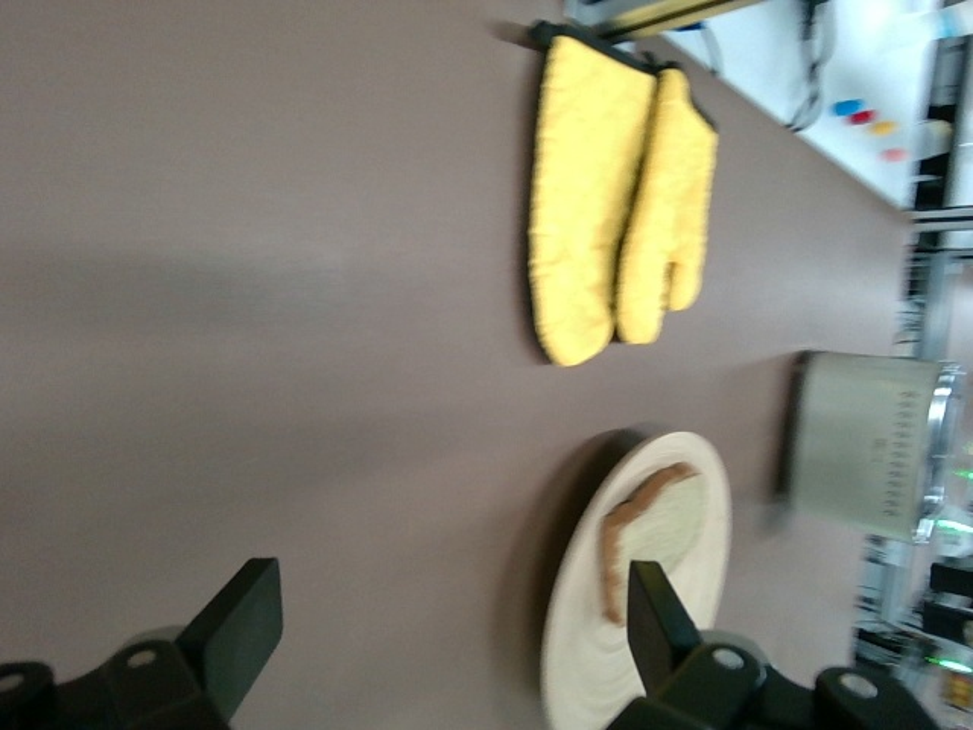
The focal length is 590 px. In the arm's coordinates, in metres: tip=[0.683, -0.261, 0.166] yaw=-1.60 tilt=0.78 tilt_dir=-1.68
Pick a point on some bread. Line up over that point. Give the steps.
Bread: pixel (657, 523)
Spot straight below the gripper: (224, 469)
Gap right in the picture: about 0.358 m
Gap up in the picture: about -0.128 m
Picture right, in the arm's axes = (cos(yaw), sin(yaw)) = (cos(-1.60), sin(-1.60)) = (-0.029, -1.000)
Picture up, in the arm's axes = (-sin(yaw), cos(yaw)) = (1.000, -0.029)
Move = gap right * picture right + gap up * picture up = 0.358 * (-0.029, -1.000) + (-0.128) * (1.000, -0.029) = (-0.138, -0.354) m
Goal = tip + move = (0.683, -0.261) + (-0.138, -0.354) = (0.545, -0.615) m
Length of the move = sqrt((-0.138)^2 + (-0.354)^2) = 0.380 m
Lined up before moving (within 0.02 m)? 0.380 >= 0.02, so no
